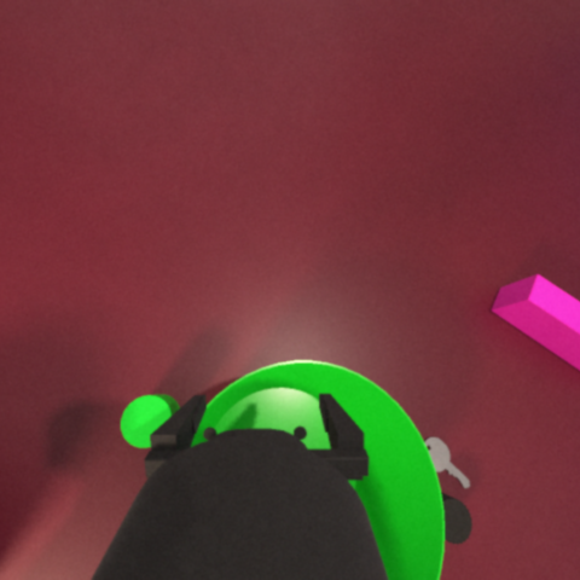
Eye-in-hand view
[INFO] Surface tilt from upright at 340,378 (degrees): 5 deg
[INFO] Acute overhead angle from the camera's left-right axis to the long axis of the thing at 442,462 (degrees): 42 deg
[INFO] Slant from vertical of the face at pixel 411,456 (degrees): 4 deg
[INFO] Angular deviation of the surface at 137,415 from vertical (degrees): 90 deg
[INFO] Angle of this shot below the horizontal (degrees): 69 deg
